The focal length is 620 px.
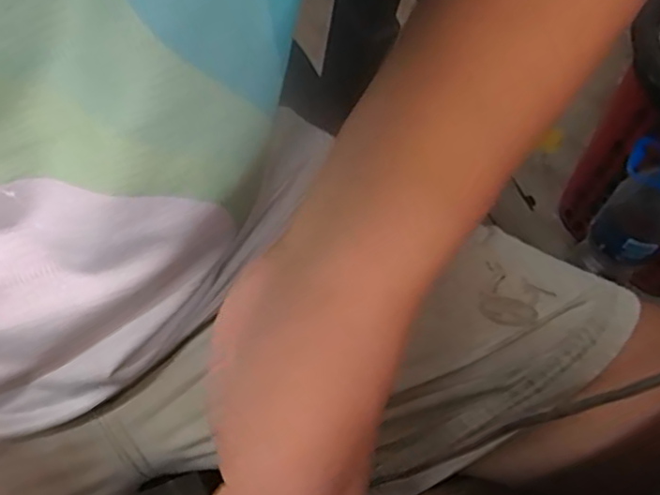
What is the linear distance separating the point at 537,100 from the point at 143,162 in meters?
0.143

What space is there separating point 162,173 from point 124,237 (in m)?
0.035

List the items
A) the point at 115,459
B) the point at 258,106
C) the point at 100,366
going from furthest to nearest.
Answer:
the point at 115,459, the point at 100,366, the point at 258,106

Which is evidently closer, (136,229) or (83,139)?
(83,139)

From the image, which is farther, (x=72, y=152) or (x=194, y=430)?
(x=194, y=430)

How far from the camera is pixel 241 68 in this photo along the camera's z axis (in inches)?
9.13

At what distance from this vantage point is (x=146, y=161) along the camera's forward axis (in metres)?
0.233

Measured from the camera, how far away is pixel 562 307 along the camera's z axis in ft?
1.205

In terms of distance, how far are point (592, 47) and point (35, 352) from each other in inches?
10.37

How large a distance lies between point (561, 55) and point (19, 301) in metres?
0.238

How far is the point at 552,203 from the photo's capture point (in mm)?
1048

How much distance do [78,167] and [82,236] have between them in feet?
0.109

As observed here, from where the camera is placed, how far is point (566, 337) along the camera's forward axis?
1.168 feet

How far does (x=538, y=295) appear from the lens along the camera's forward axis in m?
0.371

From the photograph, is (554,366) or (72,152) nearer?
(72,152)

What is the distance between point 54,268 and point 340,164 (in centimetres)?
13.6

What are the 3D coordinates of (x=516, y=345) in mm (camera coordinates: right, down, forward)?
(102, 55, 356)

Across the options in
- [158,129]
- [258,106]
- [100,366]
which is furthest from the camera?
[100,366]

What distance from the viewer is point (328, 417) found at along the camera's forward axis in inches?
6.55

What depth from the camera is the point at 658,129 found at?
0.719m

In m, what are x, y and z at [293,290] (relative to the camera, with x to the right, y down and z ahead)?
(-0.012, 0.014, 0.197)

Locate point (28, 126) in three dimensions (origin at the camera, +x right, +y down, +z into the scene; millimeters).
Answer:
(-110, -44, 220)

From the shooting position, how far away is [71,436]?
0.345 meters
